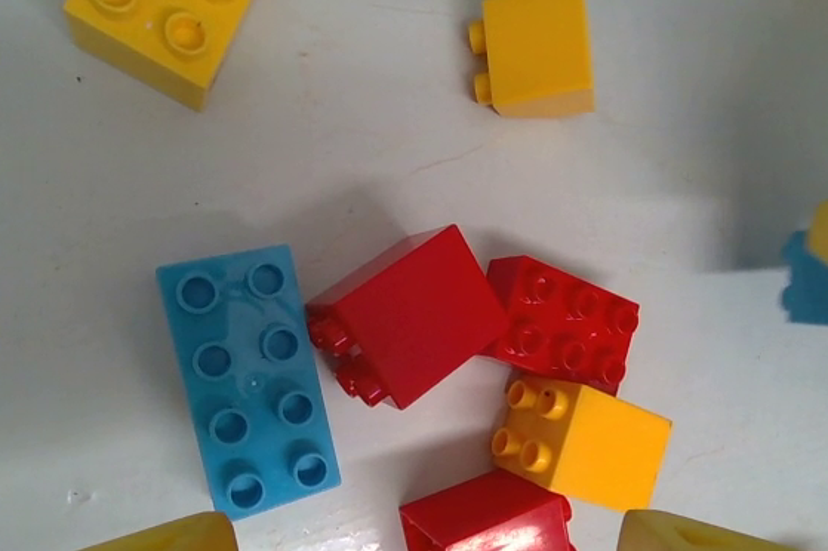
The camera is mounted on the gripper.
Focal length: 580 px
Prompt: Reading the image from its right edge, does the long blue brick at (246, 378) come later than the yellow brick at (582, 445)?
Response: Yes.

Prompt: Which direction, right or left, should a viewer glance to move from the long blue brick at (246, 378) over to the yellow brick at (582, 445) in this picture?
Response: Right.

